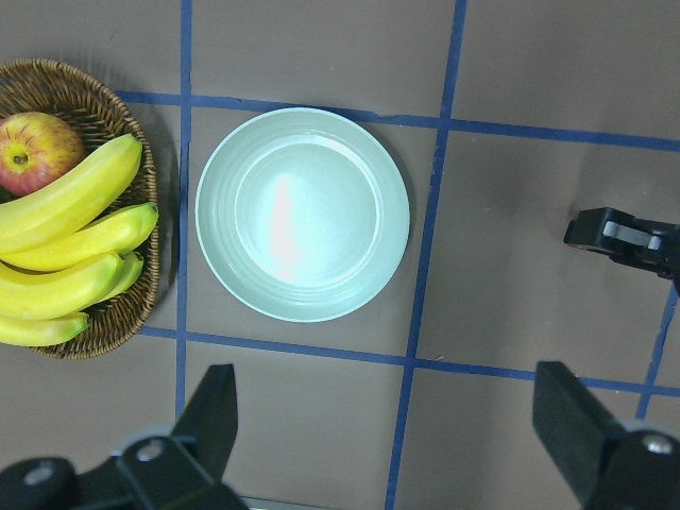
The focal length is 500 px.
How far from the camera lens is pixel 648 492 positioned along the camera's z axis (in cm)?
8.1

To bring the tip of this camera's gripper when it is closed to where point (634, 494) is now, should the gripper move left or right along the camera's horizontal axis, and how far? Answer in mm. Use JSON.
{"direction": "right", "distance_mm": 34}

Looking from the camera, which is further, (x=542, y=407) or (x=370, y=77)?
(x=370, y=77)

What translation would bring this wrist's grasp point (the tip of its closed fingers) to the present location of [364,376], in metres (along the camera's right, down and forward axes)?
(0.005, 0.089, 0.354)

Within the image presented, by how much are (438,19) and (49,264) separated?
0.400 m

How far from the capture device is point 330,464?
1.784 feet

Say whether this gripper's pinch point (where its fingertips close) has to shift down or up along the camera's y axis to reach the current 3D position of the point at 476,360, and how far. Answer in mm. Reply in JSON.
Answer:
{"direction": "down", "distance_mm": 69}

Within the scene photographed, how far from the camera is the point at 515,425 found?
0.516 m

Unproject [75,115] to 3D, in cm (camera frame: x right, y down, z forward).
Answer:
(-25.3, -12.9, 45.9)

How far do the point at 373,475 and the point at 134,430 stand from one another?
27.0 cm

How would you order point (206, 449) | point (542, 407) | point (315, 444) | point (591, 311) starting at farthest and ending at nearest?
point (315, 444)
point (591, 311)
point (542, 407)
point (206, 449)

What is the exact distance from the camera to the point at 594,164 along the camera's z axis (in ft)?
1.465

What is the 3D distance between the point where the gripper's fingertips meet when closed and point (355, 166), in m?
0.316

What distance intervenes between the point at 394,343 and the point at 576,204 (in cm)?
21.7

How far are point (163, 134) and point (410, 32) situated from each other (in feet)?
0.802

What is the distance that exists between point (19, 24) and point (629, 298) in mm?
625

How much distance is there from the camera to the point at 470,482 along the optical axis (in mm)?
538

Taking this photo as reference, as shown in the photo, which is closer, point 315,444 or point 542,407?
point 542,407

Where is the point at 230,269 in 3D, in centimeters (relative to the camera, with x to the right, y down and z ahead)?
(-11.3, 1.5, 47.3)

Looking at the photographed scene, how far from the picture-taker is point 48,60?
17.82 inches

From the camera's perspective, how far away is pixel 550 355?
1.622 ft

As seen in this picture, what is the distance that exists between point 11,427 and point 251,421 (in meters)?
0.281

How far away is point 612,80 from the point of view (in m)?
0.428

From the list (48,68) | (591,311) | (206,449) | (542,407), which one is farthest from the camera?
(591,311)

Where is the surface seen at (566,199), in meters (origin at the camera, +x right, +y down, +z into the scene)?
(0.200, -0.050, 0.456)

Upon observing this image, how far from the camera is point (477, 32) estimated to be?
0.426 m

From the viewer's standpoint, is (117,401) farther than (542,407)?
Yes
